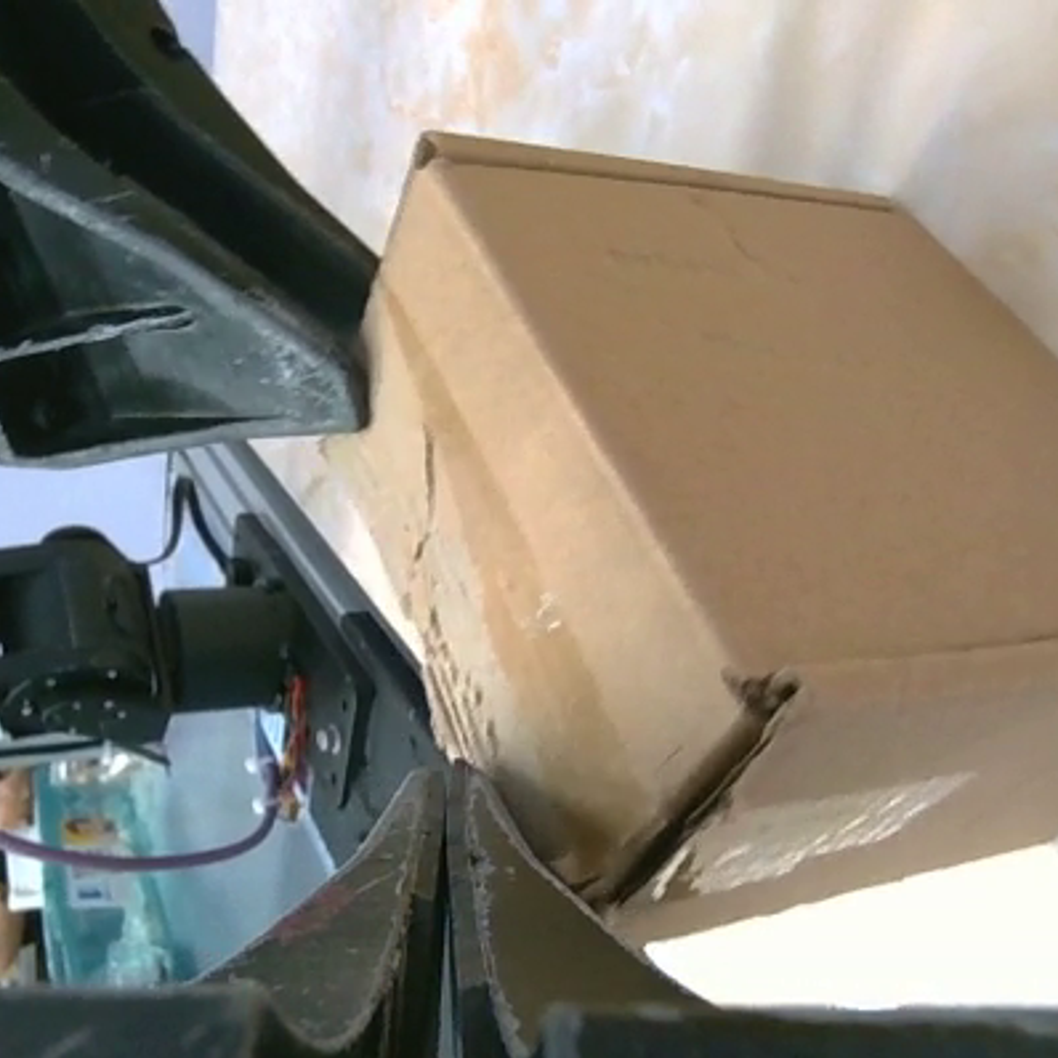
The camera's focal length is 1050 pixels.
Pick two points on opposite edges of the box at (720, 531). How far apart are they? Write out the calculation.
Actual span ≈ 14.7 cm
Opposite edges: (397, 219), (1040, 839)
Apparent span = sqrt((1040 - 397)^2 + (839 - 219)^2) = 893 px
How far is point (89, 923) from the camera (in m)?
0.92
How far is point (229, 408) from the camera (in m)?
0.19
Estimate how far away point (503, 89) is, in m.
0.33
